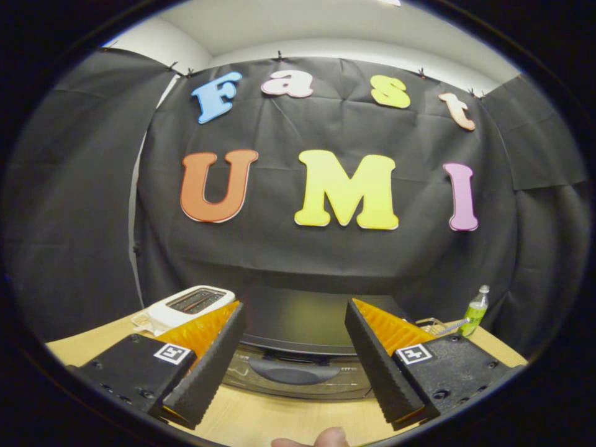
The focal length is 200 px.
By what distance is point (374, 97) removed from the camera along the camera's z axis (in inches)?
26.52

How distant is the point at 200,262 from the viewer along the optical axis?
0.634 meters

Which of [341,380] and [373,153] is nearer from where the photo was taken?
[341,380]

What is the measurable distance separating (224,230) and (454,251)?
2.669ft

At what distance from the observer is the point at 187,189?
2.227 feet

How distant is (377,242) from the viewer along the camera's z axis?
598 millimetres

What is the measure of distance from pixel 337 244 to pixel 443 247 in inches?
15.20

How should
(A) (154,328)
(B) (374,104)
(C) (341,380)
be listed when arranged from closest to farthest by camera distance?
(C) (341,380), (A) (154,328), (B) (374,104)

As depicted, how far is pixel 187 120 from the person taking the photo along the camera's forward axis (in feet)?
2.384

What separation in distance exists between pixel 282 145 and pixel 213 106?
0.441 metres

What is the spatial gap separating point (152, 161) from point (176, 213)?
0.325m

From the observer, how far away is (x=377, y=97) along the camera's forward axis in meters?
0.673

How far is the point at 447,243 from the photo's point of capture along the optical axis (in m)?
0.566

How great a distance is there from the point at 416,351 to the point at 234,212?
657 mm

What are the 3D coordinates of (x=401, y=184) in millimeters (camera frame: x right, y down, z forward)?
(361, -158, 631)

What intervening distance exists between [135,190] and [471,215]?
138.4 centimetres

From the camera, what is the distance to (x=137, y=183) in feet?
2.231

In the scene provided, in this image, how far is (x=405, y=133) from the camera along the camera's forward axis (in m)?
0.659

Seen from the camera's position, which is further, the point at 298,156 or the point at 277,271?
the point at 298,156

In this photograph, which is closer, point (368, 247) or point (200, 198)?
point (368, 247)

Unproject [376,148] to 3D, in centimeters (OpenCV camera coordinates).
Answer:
(29.0, -32.3, 66.6)

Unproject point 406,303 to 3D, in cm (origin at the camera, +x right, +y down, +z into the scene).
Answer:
(37.0, 30.5, 56.5)

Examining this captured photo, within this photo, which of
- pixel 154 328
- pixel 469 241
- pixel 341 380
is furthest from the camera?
pixel 469 241
